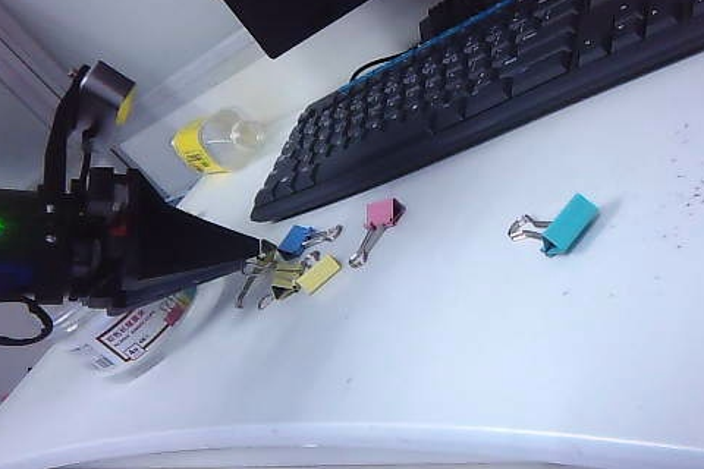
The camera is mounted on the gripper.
- Does the bottle at (220, 142) stretch wider than 10 cm? True or false?
- False
- The blue clip at (563, 232) and the yellow clip at (324, 268): which is further from the camera?
- The yellow clip
- Estimate how far from the lens the bottle at (220, 142) is. In cm, please.
- ~71.5 cm
